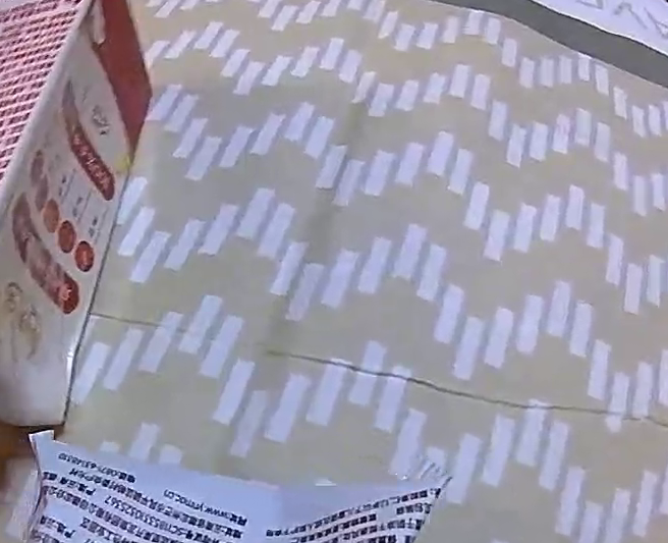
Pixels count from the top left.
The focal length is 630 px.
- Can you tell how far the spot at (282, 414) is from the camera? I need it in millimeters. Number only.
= 131
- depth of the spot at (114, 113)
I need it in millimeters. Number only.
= 146
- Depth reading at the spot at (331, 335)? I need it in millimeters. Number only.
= 141
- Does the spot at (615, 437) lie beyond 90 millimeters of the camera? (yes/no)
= yes
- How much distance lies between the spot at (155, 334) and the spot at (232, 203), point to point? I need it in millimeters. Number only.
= 41
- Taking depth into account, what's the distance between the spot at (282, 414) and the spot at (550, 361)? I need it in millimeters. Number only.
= 65
